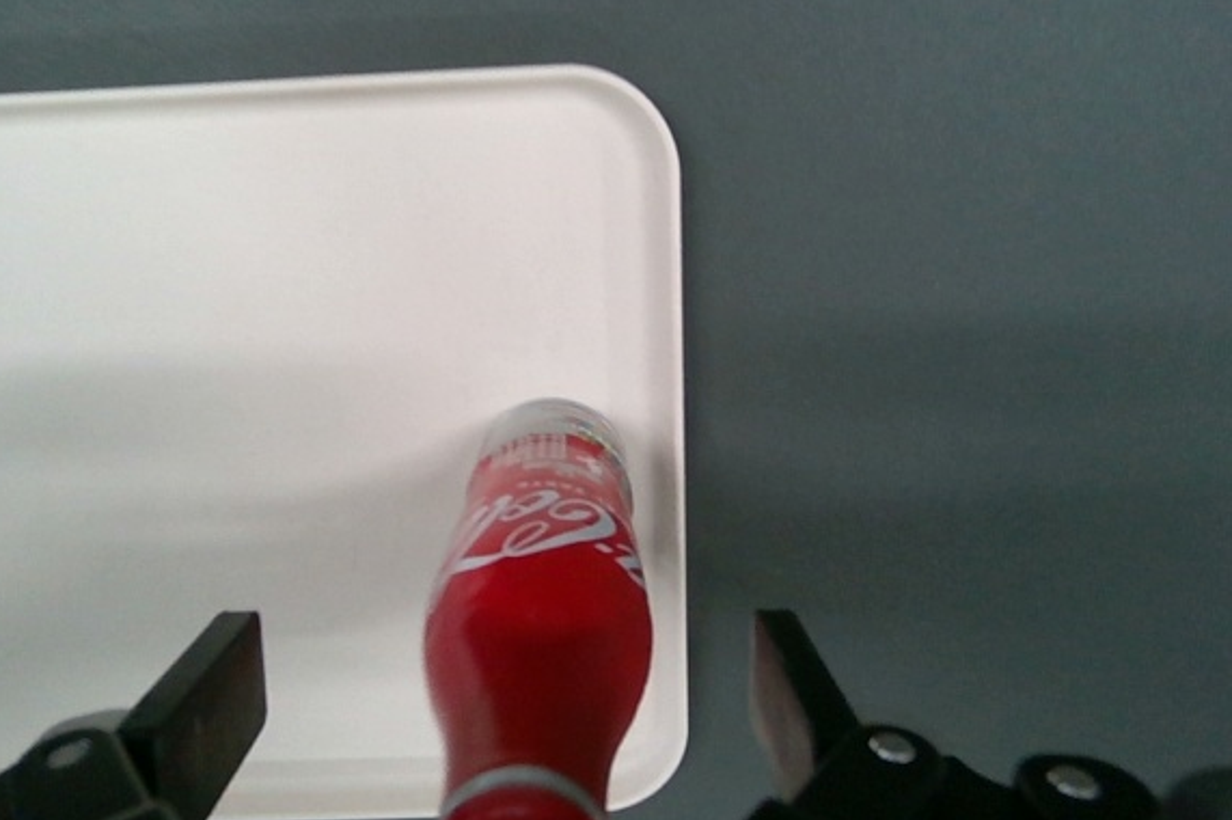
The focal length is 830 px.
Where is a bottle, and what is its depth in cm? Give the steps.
Location: (538, 620)
Endpoints: (426, 629), (650, 629)
Size in pixels = 650 − 426 = 224 px
Actual size ≈ 4.5 cm
Distance from the camera = focal length × actual size ÷ size in pixels = 830 × 4.5 ÷ 224 = 16.7 cm
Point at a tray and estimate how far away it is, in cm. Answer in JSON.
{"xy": [193, 339], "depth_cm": 28.7}
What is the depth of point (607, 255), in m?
0.281
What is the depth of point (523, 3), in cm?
26.8
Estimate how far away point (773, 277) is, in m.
0.285
